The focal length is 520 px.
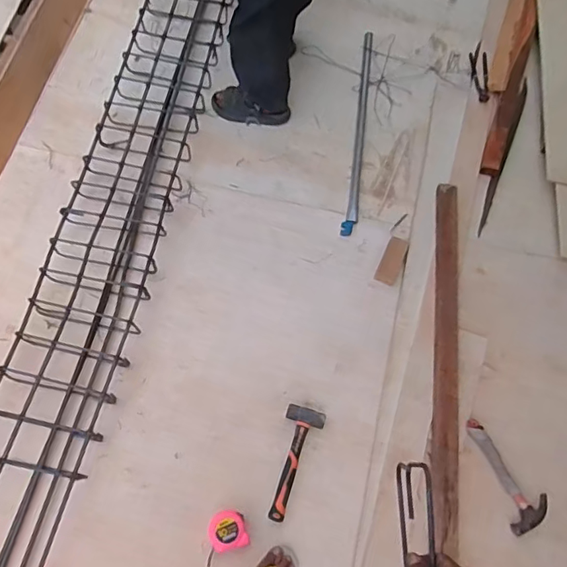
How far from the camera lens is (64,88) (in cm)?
185.7

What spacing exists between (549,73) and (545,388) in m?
1.23

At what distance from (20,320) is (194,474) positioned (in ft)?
2.09

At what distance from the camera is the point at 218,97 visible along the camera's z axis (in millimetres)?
1856

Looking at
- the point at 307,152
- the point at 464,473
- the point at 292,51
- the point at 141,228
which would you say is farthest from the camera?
the point at 292,51

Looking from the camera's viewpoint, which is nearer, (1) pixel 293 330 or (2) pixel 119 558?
(2) pixel 119 558

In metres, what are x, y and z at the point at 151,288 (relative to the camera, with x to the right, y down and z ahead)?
(-0.397, 0.015, 1.559)

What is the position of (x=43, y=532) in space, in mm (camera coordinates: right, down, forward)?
(-581, 605, 1263)

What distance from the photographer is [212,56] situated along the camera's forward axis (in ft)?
6.26

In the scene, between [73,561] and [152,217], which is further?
[152,217]

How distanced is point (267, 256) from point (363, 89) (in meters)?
0.78

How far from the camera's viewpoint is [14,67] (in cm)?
199.5

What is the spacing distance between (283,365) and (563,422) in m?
0.79

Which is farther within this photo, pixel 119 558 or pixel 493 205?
pixel 493 205

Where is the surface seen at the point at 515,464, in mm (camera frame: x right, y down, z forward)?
(622, 484, 1396)

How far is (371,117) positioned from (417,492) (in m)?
1.26

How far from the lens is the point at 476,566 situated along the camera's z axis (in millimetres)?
1321

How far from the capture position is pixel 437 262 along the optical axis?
1.62 metres

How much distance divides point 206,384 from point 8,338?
574 mm

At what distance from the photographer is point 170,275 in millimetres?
1593

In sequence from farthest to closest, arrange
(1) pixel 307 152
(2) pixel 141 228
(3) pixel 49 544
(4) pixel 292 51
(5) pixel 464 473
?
(4) pixel 292 51 > (1) pixel 307 152 > (2) pixel 141 228 > (5) pixel 464 473 > (3) pixel 49 544

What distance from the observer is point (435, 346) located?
4.866 feet

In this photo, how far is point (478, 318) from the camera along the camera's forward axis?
1588mm
